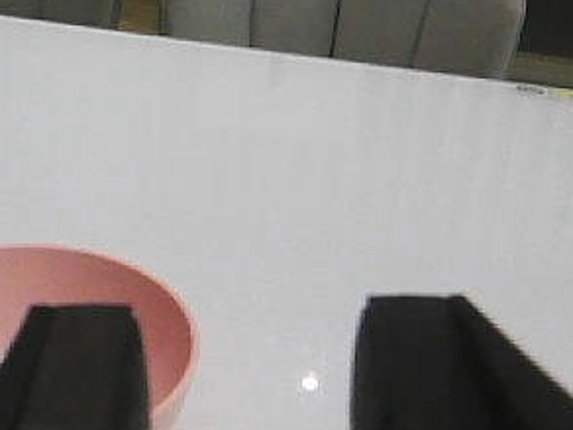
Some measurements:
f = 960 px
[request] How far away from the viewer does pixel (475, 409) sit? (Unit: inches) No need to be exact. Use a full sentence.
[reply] The depth of pixel (475, 409) is 4 inches.
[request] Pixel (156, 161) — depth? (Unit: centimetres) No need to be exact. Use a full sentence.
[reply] Pixel (156, 161) is at a depth of 66 centimetres.
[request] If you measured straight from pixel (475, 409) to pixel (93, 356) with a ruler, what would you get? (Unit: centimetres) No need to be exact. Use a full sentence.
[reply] Going straight from pixel (475, 409) to pixel (93, 356) covers 4 centimetres.
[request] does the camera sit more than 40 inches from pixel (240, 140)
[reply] No.
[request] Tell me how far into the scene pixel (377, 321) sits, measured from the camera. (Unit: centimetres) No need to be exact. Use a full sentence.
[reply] Measured from the camera, pixel (377, 321) is 11 centimetres away.
